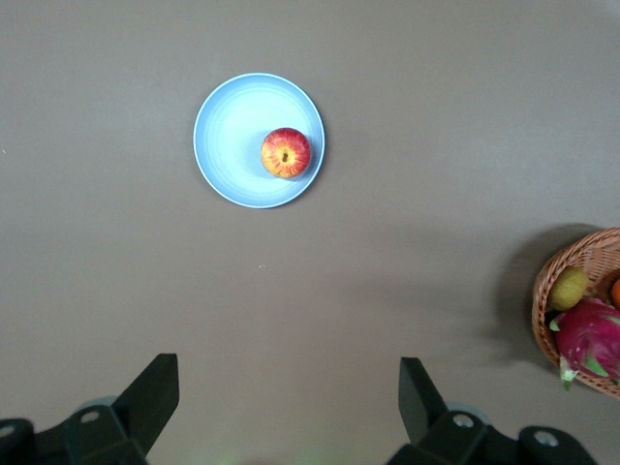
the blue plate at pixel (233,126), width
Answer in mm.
201 millimeters
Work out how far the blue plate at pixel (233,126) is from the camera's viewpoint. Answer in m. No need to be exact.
0.58 meters
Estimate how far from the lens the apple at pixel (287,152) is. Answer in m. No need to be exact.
0.52 meters
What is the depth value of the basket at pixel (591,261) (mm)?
590 millimeters
